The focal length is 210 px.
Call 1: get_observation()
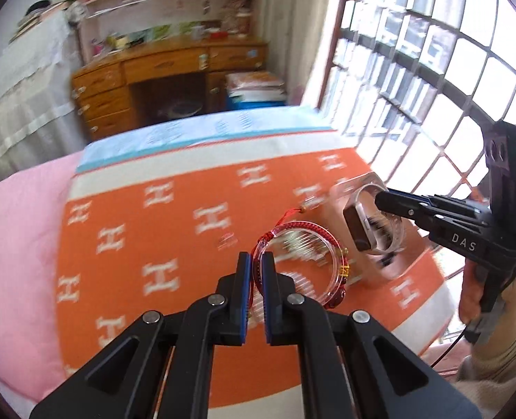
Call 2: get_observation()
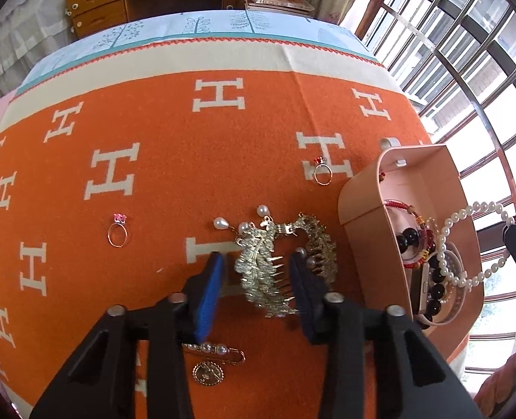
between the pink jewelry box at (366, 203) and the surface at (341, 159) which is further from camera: the surface at (341, 159)
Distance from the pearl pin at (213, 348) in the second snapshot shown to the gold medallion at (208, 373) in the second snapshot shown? 0.020 metres
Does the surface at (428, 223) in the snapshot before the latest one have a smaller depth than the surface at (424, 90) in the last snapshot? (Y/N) Y
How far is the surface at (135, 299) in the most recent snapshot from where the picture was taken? 0.107 metres
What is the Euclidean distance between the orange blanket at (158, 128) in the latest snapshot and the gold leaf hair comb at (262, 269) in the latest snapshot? 0.129 metres
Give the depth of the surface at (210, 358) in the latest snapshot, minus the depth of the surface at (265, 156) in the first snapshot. -0.308 metres
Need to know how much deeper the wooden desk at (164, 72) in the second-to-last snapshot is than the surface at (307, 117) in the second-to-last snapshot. 0.399 metres
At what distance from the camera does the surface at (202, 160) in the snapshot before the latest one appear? 0.390 metres
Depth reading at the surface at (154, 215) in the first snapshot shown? 0.307 metres
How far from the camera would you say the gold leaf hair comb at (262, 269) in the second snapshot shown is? 0.123 metres
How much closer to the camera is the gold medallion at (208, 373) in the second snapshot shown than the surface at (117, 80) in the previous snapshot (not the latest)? 0.746 metres
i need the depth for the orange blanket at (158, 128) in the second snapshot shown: 0.144 metres
